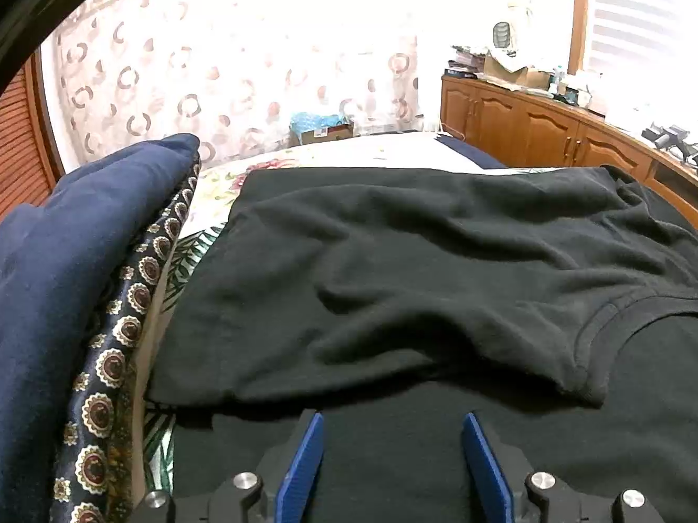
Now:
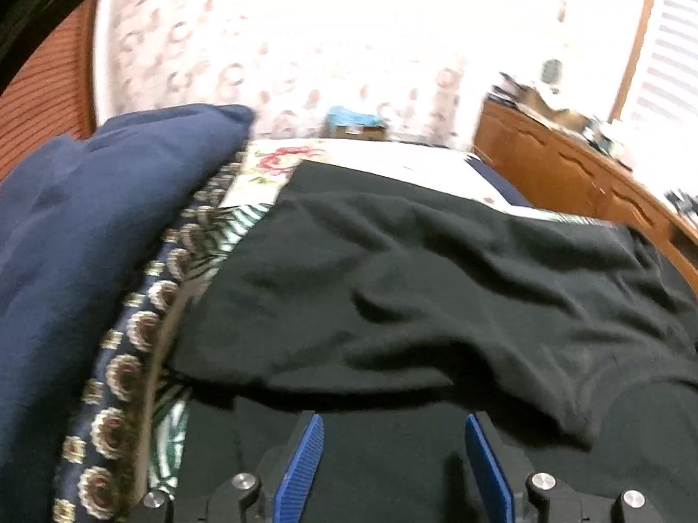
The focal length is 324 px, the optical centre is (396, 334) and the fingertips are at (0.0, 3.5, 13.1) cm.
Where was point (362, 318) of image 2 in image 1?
[329, 312]
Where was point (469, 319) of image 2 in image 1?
[441, 290]
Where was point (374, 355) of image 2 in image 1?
[342, 348]
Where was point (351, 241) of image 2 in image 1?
[308, 237]
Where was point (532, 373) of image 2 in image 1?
[517, 334]
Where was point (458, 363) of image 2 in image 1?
[434, 338]
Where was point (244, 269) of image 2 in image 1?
[207, 289]
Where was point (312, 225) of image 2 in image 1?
[266, 231]
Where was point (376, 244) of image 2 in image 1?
[332, 235]
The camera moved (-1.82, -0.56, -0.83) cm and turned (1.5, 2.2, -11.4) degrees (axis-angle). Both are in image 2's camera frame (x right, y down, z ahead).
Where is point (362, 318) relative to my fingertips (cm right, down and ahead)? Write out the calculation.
In image 1: (329, 312)
Lens distortion: small
With the camera's turn undone = (329, 312) rotated by (-1.5, -2.2, 11.4) degrees = (321, 306)
Disparity in x = 321 - 362 = -41 px
Pixels from centre = 321 - 396 = -75 px
Depth = (focal length * move right - pixels from centre * move ahead) / disparity = (324 * (-1.82) - (-75) * (-0.83)) / (-41) = (-589.68 - 62.25) / (-41) = -651.93 / (-41) = 15.9 cm
Right of the camera = (x - centre x) * depth / focal length = (362 - 396) * 15.9 / 324 = -1.7 cm
Down from the camera = (y - centre y) * depth / focal length = (318 - 334) * 15.9 / 324 = -0.8 cm
Offset = (right, down, depth) - fingertips = (-1.7, -0.8, 15.9) - (0.0, 3.5, 13.1) = (-1.7, -4.3, 2.8) cm
Between the fingers? no
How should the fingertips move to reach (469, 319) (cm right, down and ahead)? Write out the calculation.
In image 1: (441, 290)
Lens distortion: small
With the camera's turn undone = (441, 290) rotated by (-1.5, -2.2, 11.4) degrees = (435, 307)
Disparity in x = 435 - 469 = -34 px
Pixels from centre = 435 - 396 = 39 px
Depth = (focal length * move right - pixels from centre * move ahead) / disparity = (324 * (-1.82) - 39 * (-0.83)) / (-34) = (-589.68 - (-32.37)) / (-34) = -557.31 / (-34) = 16.4 cm
Right of the camera = (x - centre x) * depth / focal length = (469 - 396) * 16.4 / 324 = 3.7 cm
Down from the camera = (y - centre y) * depth / focal length = (319 - 334) * 16.4 / 324 = -0.8 cm
Offset = (right, down, depth) - fingertips = (3.7, -0.8, 16.4) - (0.0, 3.5, 13.1) = (3.7, -4.3, 3.3) cm
Between the fingers? no
